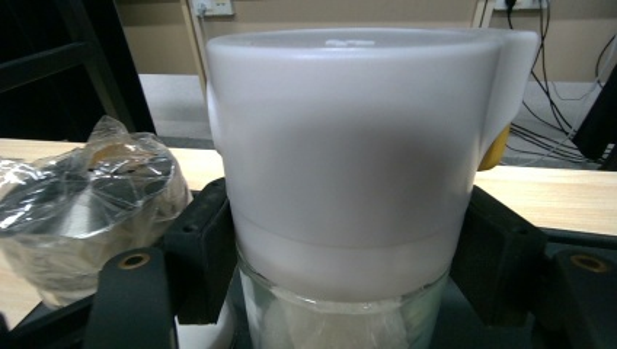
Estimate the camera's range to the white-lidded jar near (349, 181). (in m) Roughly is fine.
0.04 metres.
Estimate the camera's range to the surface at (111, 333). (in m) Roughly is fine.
0.04 metres.
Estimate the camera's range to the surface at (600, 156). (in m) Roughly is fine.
1.04 metres.
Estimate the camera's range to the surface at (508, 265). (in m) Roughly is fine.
0.07 metres.
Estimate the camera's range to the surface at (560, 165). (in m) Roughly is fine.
1.32 metres.
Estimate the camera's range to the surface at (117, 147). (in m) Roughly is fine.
0.11 metres.
